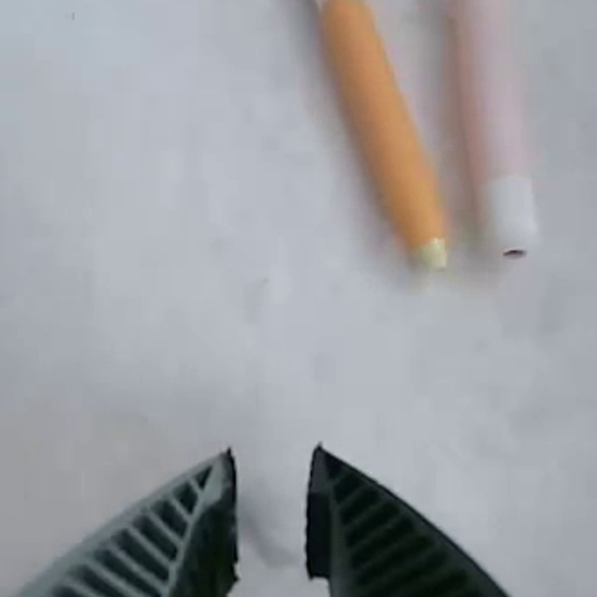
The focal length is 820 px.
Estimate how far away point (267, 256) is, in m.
0.18
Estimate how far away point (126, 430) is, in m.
0.17
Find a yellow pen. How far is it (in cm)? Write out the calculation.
Position in the image: (387, 126)
Edges: (337, 84), (389, 63)
Size in pixels = √((389 − 337)² + (84 − 63)²) = 56 px
True size ≈ 1.3 cm
Depth = focal length × true size ÷ size in pixels = 820 × 1.3 ÷ 56 = 19.0 cm
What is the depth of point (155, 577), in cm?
10.4
